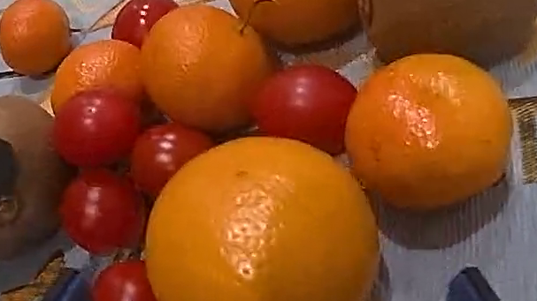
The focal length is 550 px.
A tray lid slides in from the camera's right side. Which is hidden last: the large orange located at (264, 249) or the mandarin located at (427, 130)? The large orange
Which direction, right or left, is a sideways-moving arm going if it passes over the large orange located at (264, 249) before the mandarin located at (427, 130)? Right
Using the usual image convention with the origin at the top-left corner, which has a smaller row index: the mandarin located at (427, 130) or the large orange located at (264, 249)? The mandarin
